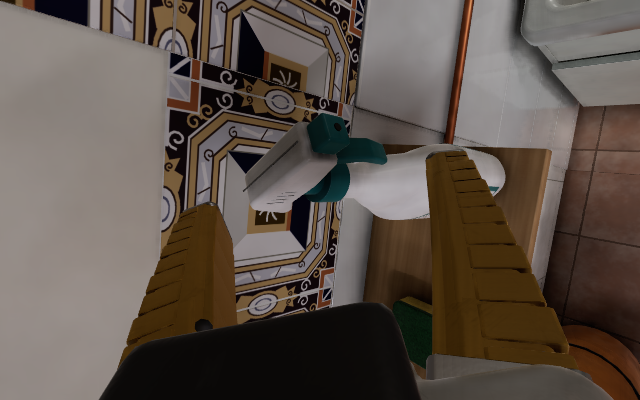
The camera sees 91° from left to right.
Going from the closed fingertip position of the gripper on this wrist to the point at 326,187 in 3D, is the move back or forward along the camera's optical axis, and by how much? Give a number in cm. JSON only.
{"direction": "forward", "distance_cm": 3.9}

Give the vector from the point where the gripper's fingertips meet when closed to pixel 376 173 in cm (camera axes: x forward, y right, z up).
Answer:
(7.1, 4.1, 2.1)

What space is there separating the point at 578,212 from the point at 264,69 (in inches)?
57.09

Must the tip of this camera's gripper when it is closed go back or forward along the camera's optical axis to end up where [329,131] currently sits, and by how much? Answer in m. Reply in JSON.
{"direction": "back", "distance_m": 0.019}

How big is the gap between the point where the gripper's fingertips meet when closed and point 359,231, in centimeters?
29.1

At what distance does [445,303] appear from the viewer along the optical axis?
74 mm

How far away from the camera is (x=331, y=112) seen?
38.1 cm

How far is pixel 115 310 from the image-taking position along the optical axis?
0.258 meters

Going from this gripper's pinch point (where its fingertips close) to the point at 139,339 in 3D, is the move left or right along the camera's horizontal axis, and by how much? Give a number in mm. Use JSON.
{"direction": "left", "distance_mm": 50}

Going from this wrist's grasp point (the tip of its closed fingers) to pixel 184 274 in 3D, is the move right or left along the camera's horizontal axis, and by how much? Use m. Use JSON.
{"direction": "left", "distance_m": 0.048}

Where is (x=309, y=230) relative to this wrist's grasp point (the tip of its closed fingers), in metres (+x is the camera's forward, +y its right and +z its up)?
(0.217, -0.015, -0.036)

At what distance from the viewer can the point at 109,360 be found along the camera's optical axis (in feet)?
0.856

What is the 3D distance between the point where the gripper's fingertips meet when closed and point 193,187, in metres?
0.163

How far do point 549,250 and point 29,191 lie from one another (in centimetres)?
160.5

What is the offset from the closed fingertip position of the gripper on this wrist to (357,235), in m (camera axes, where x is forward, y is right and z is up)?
(0.281, 0.052, -0.050)

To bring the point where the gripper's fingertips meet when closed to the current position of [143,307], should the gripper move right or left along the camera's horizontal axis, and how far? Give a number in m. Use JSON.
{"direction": "left", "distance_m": 0.055}

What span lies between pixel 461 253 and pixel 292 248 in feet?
0.982

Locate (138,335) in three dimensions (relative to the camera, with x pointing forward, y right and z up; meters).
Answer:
(0.085, -0.049, -0.036)

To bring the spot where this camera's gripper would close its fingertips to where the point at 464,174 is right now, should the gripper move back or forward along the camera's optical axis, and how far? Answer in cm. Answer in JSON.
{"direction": "back", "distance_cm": 4.4}

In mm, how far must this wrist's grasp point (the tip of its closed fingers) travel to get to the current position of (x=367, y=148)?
45
